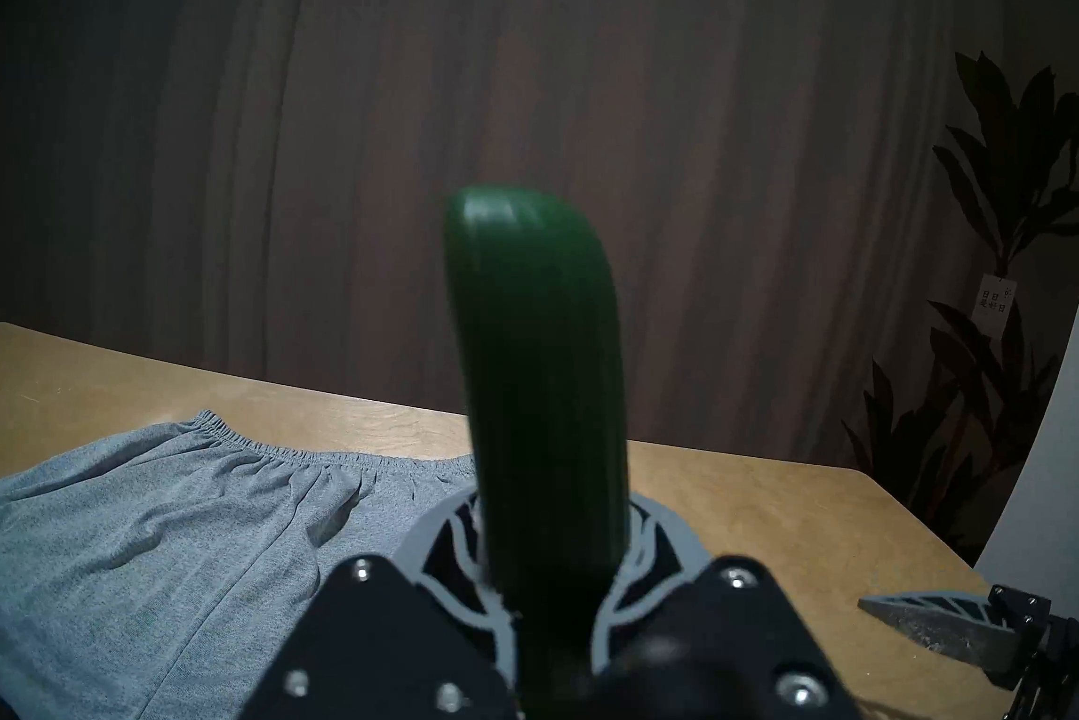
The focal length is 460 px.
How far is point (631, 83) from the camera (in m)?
0.972
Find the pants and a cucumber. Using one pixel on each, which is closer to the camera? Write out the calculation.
Pants: at (131, 539), depth: about 21.8 cm
Cucumber: at (541, 396), depth: about 7.4 cm
Depths: 7.4 < 21.8
Closer: cucumber
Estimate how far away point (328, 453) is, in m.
0.356
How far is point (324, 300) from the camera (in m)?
1.082
